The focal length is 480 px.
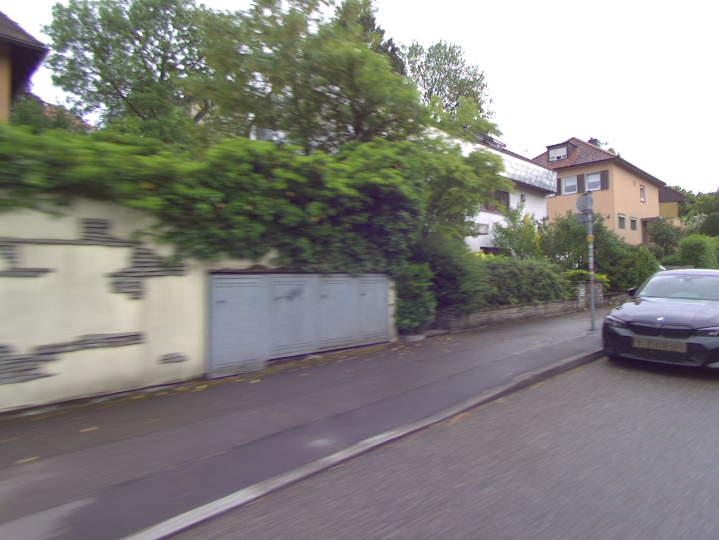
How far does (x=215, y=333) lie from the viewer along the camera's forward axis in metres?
6.22

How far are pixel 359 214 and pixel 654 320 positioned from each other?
180 inches

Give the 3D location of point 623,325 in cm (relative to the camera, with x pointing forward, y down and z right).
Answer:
(680, 78, 390)

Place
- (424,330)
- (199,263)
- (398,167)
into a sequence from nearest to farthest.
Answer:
1. (199,263)
2. (398,167)
3. (424,330)

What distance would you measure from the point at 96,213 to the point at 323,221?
9.79 feet

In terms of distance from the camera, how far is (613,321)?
22.9 ft

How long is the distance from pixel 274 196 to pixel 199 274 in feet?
4.63

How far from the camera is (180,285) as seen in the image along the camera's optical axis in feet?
19.7

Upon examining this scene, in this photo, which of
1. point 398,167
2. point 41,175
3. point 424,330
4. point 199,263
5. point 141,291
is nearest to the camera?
point 41,175

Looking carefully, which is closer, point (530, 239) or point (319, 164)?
point (319, 164)

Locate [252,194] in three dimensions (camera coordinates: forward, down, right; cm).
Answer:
(641, -96, -141)

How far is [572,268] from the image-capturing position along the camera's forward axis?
55.1 feet

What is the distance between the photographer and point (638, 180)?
117ft

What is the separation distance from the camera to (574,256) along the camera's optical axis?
18566mm

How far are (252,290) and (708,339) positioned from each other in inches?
240

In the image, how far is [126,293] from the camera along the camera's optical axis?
5578 millimetres

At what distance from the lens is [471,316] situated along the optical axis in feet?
33.5

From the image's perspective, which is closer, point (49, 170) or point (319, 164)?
point (49, 170)

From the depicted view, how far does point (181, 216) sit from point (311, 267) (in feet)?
6.72

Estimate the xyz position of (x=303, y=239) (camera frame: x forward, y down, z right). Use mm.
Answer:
(6912, -421, -794)

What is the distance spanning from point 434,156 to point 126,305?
6254 millimetres

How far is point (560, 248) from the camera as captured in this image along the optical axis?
784 inches

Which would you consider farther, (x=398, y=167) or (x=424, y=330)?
(x=424, y=330)
